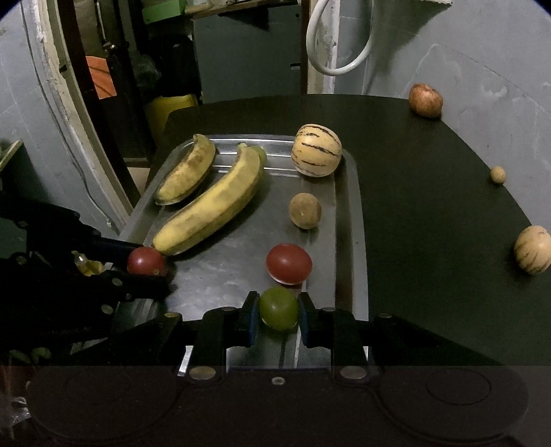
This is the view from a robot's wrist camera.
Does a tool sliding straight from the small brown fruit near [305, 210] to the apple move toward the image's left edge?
no
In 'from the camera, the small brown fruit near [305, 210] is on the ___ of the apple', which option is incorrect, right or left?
right
